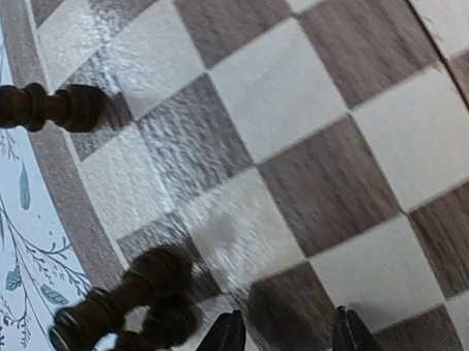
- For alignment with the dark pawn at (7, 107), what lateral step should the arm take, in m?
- Left 0.075 metres
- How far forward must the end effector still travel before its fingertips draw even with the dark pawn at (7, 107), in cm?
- 1.0 centimetres
